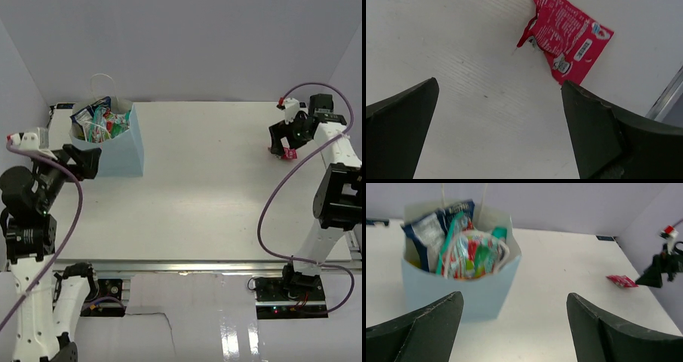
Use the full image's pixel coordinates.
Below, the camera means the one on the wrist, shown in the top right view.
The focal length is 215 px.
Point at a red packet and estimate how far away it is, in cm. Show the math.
Pixel: (567, 37)
Opposite edges: (530, 20), (593, 63)
Apparent size = sqrt((593 - 530)^2 + (63 - 20)^2) = 76 px
Actual size: about 8.7 cm
Distance = focal length * actual size / apparent size = 215 * 8.7 / 76 = 24.6 cm
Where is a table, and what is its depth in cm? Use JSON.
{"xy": [415, 7], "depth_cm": 24.6}
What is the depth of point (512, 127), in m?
0.276
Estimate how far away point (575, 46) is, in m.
0.239
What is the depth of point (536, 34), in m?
0.221
